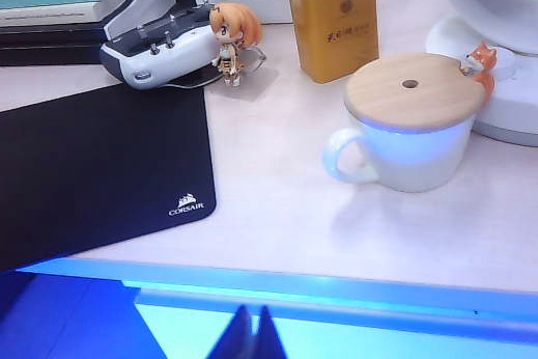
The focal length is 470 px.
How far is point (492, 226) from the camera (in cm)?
34.4
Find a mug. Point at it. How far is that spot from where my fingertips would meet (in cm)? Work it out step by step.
Where the fingertips would meet: pixel (252, 308), depth ≈ 9.6 cm
Mug: pixel (408, 162), depth ≈ 35.3 cm
Ahead = object depth − fingertip depth = 35.3 − 9.6 = 25.7 cm
Right of the fingertips ≈ 9.3 cm
Down from the fingertips ≈ -0.9 cm
Distance = √(ahead² + right² + down²) = √(25.7² + 9.3² + (-0.9)²) = 27.3 cm
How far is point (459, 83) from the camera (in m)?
0.353
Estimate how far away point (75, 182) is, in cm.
45.4
